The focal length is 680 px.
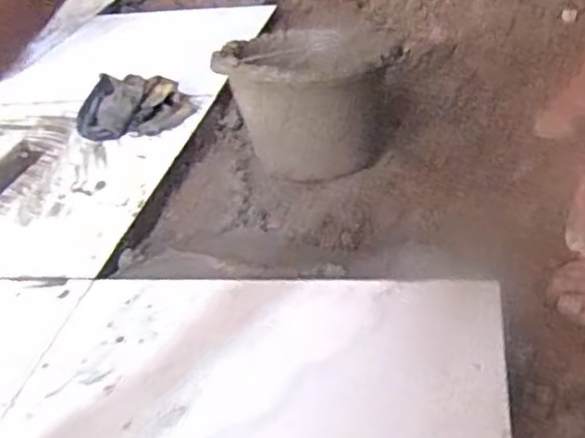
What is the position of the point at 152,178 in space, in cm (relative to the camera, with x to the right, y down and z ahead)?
(-17.3, -5.4, 88.1)

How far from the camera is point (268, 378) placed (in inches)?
23.16

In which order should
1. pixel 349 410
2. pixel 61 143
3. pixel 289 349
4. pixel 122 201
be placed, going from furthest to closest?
pixel 61 143, pixel 122 201, pixel 289 349, pixel 349 410

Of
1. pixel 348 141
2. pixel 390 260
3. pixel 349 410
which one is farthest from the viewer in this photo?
pixel 348 141

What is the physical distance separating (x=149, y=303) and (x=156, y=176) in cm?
24.6

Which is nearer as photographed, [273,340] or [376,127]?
[273,340]

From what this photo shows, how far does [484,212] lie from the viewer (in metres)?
0.781

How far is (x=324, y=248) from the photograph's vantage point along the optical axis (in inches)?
30.07

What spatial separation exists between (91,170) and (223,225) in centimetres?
21.7

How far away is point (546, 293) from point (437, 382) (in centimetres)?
18.0

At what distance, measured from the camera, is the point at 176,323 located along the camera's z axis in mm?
658

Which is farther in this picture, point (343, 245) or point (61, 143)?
point (61, 143)

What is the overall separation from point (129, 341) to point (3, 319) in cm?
13.9

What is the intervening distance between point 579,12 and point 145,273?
3.350 ft

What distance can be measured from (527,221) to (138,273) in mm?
429

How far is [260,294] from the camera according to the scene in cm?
66.8

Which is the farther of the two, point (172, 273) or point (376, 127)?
point (376, 127)

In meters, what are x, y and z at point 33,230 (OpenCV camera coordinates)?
(-0.294, 0.008, 0.834)

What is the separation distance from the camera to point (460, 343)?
57.1cm

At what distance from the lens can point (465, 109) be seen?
103.7cm

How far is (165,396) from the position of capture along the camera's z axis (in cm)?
58.6

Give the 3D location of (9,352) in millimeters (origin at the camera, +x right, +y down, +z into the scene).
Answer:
(-248, 114, 665)

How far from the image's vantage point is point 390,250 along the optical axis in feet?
2.414
